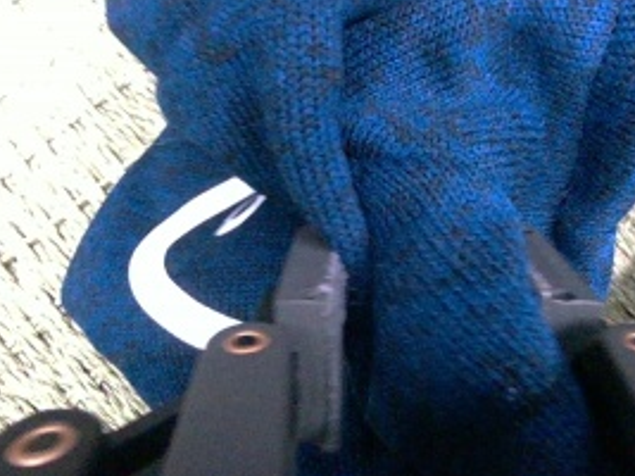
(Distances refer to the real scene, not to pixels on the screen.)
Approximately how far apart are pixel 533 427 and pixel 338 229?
41mm

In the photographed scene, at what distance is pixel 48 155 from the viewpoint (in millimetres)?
189

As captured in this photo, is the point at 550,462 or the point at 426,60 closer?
the point at 550,462

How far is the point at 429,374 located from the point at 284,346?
0.022 meters

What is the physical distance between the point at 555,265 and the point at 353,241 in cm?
3.3

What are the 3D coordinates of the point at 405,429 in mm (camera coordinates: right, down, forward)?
(14, 30, 80)

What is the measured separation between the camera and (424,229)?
7.9cm

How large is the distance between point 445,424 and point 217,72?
2.59 inches

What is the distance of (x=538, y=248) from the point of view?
0.085 meters

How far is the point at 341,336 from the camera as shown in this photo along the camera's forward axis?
0.082m

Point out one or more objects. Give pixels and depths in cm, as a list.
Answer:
- blue knit garment (460, 120): 8.5 cm

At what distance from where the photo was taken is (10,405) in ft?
0.602

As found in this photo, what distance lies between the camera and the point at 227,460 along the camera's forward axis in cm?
5.3

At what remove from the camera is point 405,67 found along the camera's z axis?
88 mm

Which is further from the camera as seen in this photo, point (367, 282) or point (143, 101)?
point (143, 101)

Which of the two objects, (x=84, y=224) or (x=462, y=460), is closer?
(x=462, y=460)

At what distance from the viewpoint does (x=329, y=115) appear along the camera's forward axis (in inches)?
3.22

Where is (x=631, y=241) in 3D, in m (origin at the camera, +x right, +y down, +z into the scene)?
(0.111, 0.001, 0.172)
